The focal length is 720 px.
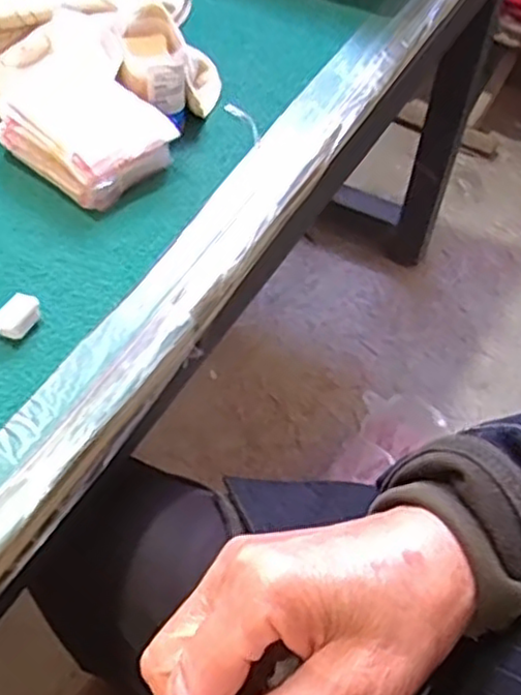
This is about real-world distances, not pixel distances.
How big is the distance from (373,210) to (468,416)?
40.5cm

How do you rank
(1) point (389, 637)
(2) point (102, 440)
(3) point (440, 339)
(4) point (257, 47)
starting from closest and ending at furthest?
(1) point (389, 637), (2) point (102, 440), (4) point (257, 47), (3) point (440, 339)

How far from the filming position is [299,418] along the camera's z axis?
1.104 m

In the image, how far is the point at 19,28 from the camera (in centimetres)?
56.5

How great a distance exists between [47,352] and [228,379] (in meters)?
0.702

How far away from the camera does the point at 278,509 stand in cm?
49.2

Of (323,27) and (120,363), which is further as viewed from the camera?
(323,27)

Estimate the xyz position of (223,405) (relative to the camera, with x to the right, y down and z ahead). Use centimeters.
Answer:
(-5.8, 9.0, 110.7)

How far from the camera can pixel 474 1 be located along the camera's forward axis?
2.939ft

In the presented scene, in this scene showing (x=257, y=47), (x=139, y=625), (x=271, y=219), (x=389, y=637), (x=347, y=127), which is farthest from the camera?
(x=257, y=47)

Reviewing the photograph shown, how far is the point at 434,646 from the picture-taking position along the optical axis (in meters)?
0.232

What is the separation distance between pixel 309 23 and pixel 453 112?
46.7 centimetres

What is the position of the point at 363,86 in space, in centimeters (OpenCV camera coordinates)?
(8.9, -22.9, 64.8)

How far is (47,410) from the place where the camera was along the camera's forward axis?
416mm

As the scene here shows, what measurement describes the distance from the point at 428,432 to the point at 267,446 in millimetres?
232

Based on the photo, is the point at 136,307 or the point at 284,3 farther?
the point at 284,3

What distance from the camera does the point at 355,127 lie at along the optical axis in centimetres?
61.0

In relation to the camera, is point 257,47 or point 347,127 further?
point 257,47

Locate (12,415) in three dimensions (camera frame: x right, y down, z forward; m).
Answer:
(-0.144, 0.040, 0.413)

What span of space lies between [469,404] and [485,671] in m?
0.914

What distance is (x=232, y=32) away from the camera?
68.4 centimetres

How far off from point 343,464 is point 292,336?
0.287 meters

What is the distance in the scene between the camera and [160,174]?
550 mm
